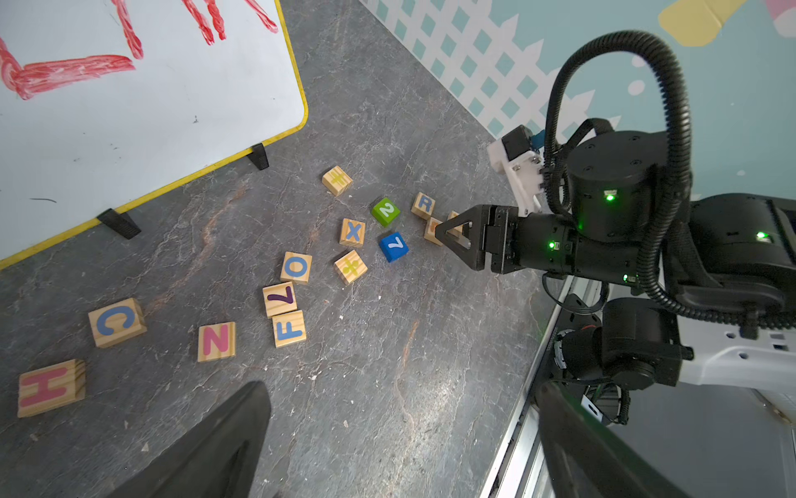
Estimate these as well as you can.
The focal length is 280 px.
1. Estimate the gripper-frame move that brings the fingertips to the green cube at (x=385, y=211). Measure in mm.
Using the gripper's own axes, the move from the fingertips to the green cube at (x=385, y=211) is 21 mm to the left, 54 mm down and 306 mm forward.
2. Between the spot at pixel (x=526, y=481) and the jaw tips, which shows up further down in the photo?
In the photo, the spot at pixel (x=526, y=481) appears further down.
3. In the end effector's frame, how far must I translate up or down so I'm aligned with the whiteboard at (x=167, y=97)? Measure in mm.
The up/down offset of the whiteboard at (x=167, y=97) from the tool axis, in the gripper frame, is 83 mm up.
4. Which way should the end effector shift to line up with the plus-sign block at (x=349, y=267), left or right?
The plus-sign block at (x=349, y=267)? left.
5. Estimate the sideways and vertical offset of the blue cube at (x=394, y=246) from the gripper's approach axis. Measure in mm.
To center the blue cube at (x=394, y=246) on the tool axis, the gripper moves 9 mm to the left and 87 mm down.
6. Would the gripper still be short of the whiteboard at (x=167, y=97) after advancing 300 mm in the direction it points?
No
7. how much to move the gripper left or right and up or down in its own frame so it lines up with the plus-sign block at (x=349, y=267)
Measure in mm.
You'd move 63 mm to the left and 92 mm down.
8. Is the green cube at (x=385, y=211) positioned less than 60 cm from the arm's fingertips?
Yes
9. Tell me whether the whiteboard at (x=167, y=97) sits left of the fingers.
Yes
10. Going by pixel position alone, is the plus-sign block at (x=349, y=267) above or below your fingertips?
The plus-sign block at (x=349, y=267) appears above the fingertips in the picture.
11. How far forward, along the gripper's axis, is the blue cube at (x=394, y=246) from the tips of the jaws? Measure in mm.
Something like 270 mm.
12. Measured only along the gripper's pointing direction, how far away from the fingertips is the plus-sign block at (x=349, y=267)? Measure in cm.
Roughly 22.9 cm ahead of the tips.
